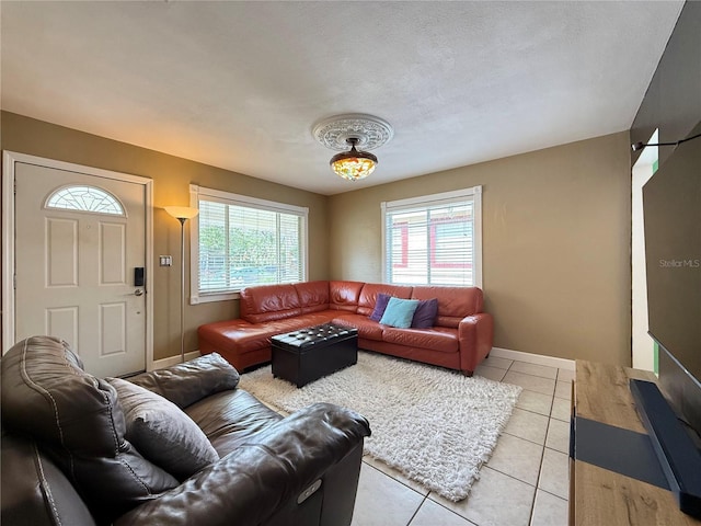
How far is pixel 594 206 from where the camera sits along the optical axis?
10.1ft

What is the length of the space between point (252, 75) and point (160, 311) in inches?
111

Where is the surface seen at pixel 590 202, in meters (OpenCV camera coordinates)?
(2.55, -0.64, 3.10)

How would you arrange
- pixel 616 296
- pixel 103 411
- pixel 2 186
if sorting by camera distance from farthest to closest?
1. pixel 616 296
2. pixel 2 186
3. pixel 103 411

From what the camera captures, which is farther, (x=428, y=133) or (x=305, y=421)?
(x=428, y=133)

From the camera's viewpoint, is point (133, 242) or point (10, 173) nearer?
point (10, 173)

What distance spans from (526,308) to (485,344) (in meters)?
0.70

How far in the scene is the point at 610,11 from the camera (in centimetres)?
153

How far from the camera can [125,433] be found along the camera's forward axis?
0.93 meters

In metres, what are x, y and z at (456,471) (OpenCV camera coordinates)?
(0.62, 1.22, 1.71)

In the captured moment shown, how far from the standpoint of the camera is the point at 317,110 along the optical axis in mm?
2467

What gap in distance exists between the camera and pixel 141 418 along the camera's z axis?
3.18 feet

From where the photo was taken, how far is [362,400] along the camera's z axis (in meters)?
2.55

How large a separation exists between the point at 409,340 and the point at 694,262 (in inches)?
101

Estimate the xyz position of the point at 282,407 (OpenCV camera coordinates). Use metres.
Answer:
(-0.58, 1.22, 2.48)

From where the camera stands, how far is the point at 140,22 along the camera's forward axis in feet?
5.18

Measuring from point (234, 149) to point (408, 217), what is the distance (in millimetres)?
2604

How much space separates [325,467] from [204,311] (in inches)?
132

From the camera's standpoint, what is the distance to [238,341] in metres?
3.13

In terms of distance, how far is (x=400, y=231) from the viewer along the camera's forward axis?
15.3 feet

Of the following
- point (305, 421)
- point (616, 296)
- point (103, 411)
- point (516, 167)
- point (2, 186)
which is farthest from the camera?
point (516, 167)

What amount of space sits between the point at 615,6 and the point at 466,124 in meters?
1.28
